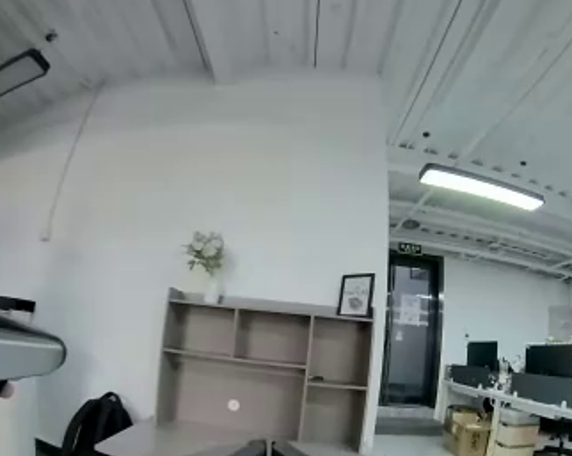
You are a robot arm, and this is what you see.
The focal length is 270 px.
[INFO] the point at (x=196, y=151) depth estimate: 5.0 feet
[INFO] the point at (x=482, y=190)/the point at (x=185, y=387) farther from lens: the point at (x=482, y=190)
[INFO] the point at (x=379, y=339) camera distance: 3.6 feet
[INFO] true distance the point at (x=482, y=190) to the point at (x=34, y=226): 10.9 feet
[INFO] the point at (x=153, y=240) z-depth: 4.3 feet
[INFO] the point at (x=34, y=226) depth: 4.6 feet
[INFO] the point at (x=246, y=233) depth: 4.3 feet
